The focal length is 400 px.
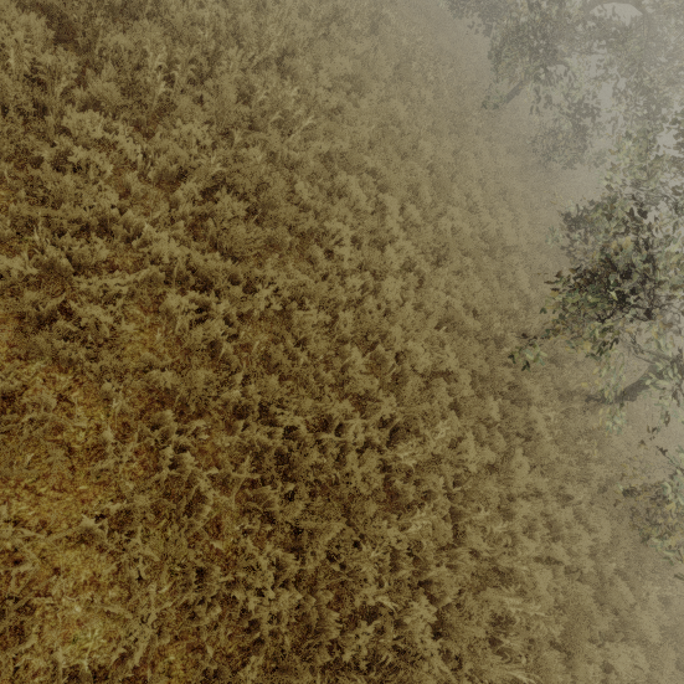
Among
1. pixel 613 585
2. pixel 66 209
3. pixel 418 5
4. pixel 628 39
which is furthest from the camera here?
pixel 418 5

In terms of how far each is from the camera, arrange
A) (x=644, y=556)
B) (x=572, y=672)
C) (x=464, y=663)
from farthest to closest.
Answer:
(x=644, y=556)
(x=572, y=672)
(x=464, y=663)

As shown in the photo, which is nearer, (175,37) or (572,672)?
(572,672)

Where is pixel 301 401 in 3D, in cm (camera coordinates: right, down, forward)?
(-56, 83, 568)

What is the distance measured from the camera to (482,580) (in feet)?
21.6

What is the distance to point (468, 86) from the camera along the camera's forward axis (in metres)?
15.3

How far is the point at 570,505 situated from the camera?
859 cm

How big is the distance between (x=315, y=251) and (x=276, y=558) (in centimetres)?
484

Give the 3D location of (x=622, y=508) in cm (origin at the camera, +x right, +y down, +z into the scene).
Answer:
(706, 416, 978)

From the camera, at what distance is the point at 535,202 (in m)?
15.3

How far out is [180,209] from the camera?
5.81m

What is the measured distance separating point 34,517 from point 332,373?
3809 millimetres

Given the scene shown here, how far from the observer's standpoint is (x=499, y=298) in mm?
9829

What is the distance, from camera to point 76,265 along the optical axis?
4.88 metres

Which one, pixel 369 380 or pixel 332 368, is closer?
pixel 369 380

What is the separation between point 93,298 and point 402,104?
11.1 meters

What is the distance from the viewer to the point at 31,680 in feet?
11.6

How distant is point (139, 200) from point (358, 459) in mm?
4874

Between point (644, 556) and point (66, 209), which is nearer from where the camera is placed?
point (66, 209)

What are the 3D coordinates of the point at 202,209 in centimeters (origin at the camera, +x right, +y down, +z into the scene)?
(-207, -200, 600)

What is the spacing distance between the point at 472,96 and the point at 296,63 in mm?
10065

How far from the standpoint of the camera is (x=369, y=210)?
8.06 metres

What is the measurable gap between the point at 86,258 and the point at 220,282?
1.52 meters
